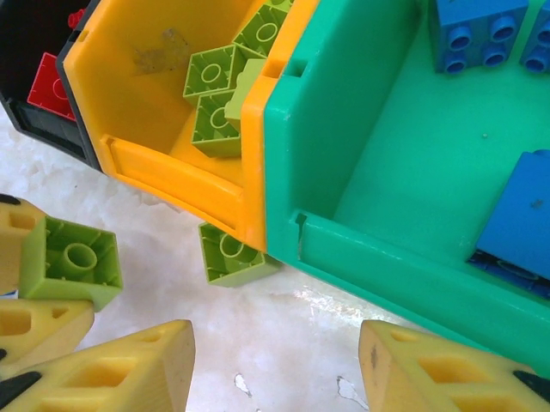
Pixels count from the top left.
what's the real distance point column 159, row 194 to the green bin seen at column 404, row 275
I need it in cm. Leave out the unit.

12.5

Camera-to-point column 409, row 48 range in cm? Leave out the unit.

17.5

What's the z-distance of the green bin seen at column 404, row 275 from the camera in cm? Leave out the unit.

10.8

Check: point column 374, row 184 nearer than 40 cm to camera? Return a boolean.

true

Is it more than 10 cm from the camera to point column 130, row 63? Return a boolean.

true

